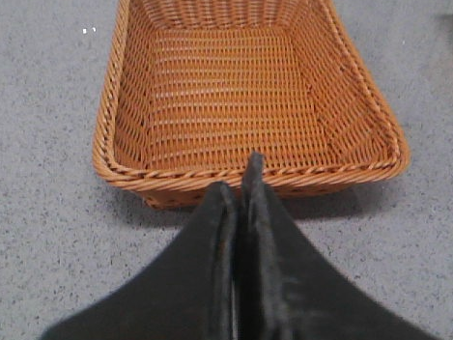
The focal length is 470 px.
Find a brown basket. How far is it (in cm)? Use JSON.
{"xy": [243, 82], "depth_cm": 51.7}
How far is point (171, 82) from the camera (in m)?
0.509
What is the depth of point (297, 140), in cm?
44.8
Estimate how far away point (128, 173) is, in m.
0.329
